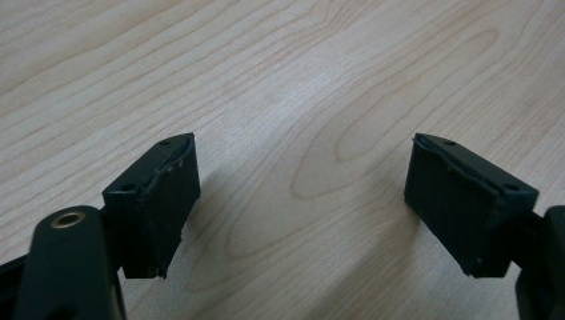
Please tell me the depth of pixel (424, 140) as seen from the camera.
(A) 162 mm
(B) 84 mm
B
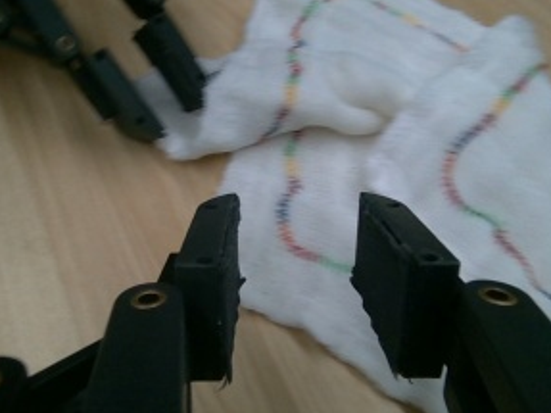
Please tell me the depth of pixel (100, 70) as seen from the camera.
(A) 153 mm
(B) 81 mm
A
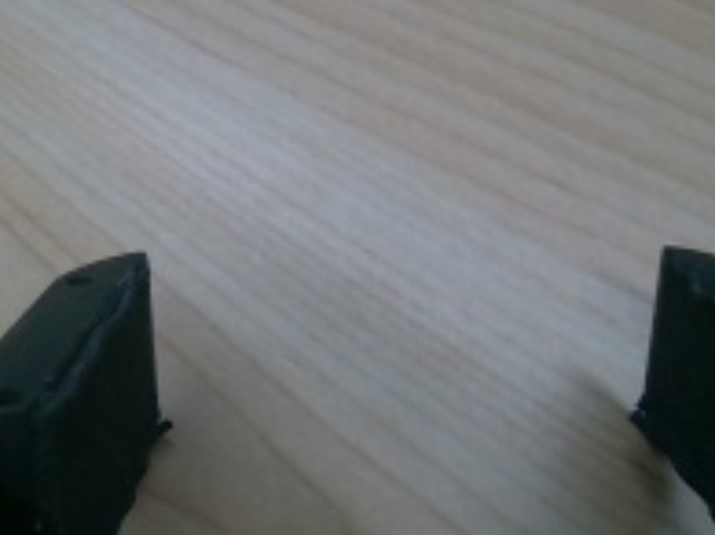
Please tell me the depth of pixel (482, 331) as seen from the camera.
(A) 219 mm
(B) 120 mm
B
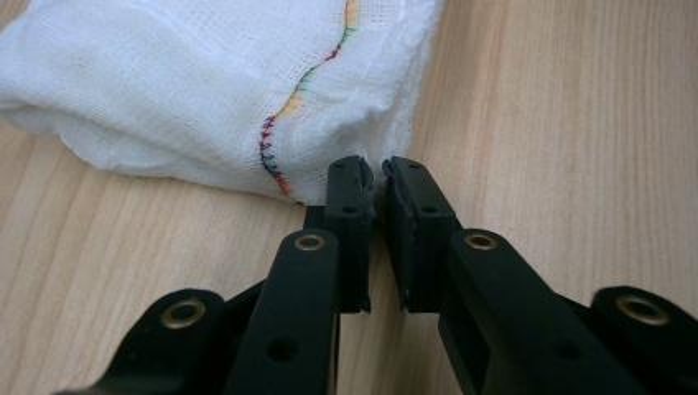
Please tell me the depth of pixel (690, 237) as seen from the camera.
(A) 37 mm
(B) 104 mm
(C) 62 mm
B
